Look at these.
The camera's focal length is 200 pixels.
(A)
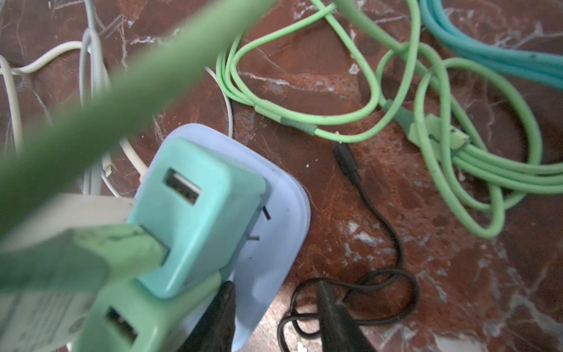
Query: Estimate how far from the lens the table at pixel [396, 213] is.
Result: Roughly 4.3 inches
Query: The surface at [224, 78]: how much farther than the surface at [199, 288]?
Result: Roughly 2.9 inches
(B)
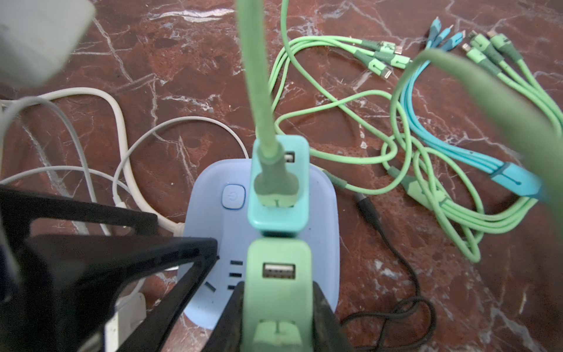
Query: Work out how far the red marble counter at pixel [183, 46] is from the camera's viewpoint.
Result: Roughly 8.6 inches
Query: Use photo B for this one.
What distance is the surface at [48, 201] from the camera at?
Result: Roughly 3.7 inches
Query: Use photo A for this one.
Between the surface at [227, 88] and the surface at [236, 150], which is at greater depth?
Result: The surface at [227, 88]
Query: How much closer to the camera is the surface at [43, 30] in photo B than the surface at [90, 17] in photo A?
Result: 5.8 inches
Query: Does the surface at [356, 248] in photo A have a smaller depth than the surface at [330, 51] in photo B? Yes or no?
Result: Yes
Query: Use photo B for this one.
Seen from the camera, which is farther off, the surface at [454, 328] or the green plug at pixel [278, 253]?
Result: The surface at [454, 328]
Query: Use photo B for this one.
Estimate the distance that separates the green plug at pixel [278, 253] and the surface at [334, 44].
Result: Roughly 8.2 inches
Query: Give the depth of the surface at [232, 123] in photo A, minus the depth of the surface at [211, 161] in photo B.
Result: -1.3 inches
